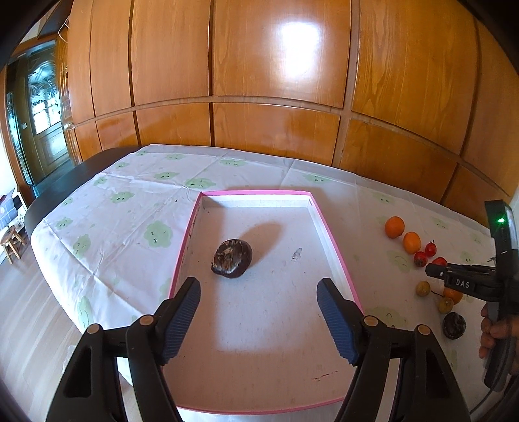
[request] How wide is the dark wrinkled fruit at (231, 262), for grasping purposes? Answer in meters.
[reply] It's about 0.041m across.
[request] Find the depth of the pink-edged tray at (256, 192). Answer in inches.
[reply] 12.8in, roughly.
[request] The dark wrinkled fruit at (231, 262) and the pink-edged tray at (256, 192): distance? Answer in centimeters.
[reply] My estimate is 14.8cm.
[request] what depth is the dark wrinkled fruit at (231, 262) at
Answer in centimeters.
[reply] The depth is 21.5cm.
